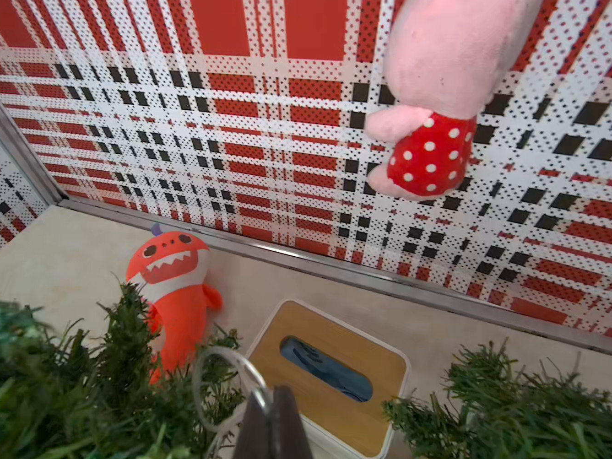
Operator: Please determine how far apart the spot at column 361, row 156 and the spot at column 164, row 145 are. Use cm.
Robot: 34.0 cm.
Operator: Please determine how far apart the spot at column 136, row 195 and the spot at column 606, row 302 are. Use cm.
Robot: 81.6 cm.
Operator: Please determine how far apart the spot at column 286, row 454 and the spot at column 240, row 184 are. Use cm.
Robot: 50.3 cm.
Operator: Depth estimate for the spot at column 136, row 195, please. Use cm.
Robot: 64.2 cm.
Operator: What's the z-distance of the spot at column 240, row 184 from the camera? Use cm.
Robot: 54.2 cm.
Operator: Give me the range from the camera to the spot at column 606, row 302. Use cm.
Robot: 47.1 cm.
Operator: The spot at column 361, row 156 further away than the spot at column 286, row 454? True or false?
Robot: True.
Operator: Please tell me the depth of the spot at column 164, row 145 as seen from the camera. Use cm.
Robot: 52.4 cm.
